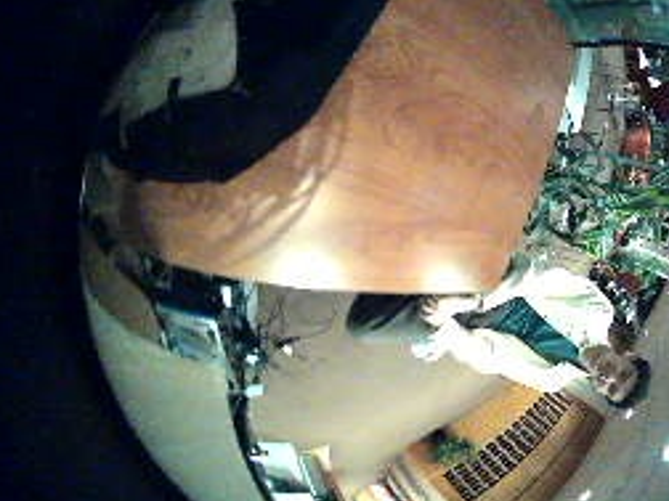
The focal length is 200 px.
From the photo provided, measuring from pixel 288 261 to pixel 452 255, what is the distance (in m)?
0.21

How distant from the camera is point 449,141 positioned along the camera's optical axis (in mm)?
180

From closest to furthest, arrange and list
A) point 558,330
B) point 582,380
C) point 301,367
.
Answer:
1. point 558,330
2. point 301,367
3. point 582,380

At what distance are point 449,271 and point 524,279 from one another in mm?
396

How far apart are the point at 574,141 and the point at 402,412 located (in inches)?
156.41

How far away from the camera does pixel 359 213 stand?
8.26 inches

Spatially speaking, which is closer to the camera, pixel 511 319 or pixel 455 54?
pixel 455 54

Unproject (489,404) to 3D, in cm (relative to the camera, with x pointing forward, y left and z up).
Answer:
(281.3, -282.9, -359.5)

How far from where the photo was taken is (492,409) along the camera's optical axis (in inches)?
106.23

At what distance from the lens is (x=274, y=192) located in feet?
0.64

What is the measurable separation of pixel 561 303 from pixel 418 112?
28.22 inches

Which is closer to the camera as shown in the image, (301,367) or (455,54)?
(455,54)

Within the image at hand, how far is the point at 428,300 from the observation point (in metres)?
0.56

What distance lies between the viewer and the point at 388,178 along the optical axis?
0.20 m

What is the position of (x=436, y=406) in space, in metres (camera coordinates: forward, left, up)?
(2.237, -1.170, -2.349)

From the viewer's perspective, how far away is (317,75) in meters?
0.14

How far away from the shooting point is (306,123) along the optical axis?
0.558ft

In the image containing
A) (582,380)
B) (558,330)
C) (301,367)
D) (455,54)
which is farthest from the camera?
(582,380)

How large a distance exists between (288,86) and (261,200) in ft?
0.33

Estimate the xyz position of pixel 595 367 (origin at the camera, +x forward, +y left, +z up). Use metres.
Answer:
(0.194, -0.738, -0.441)

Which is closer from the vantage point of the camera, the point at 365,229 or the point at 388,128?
the point at 388,128

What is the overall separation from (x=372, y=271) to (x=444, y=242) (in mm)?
104

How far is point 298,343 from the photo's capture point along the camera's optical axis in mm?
1305
